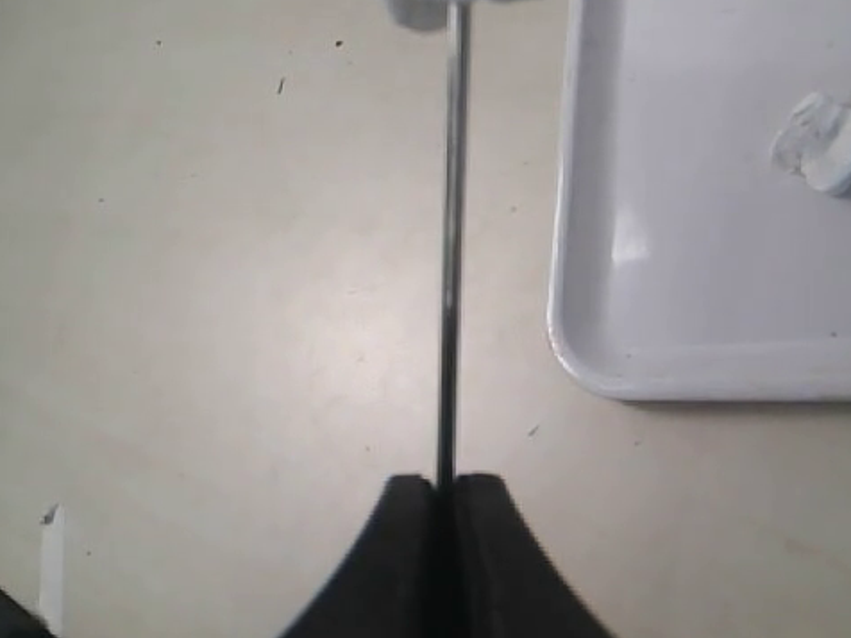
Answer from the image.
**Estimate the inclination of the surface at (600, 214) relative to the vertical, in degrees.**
69

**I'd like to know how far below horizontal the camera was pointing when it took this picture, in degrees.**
48

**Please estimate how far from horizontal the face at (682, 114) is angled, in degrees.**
1

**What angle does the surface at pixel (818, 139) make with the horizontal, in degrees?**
10

